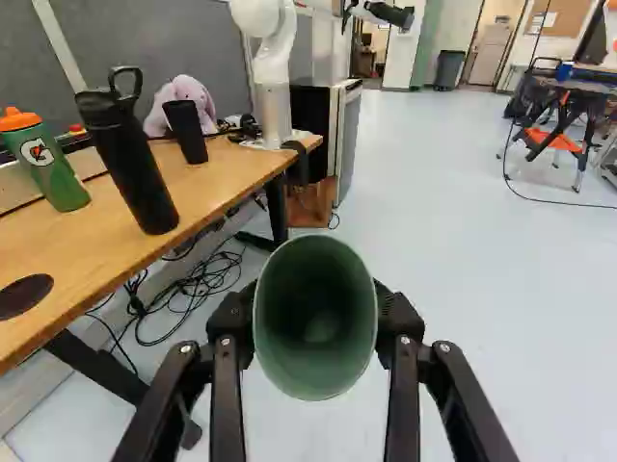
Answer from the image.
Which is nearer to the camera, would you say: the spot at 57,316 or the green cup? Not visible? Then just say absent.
green cup
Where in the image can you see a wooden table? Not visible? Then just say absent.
207,192
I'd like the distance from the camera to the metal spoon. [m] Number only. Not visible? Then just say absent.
absent
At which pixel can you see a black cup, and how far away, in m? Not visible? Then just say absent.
185,131, 0.67 metres
